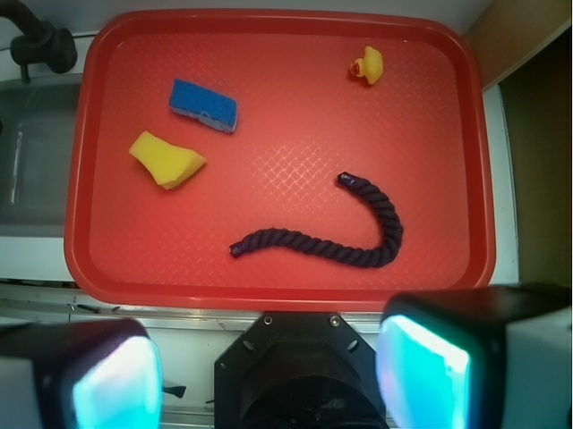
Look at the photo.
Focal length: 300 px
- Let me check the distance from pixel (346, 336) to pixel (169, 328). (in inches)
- 6.3 inches
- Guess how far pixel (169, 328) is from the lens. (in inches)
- 10.7 inches
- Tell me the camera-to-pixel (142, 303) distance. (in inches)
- 10.2 inches
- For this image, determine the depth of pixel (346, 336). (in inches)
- 9.9 inches
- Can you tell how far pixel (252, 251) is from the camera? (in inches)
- 10.7 inches
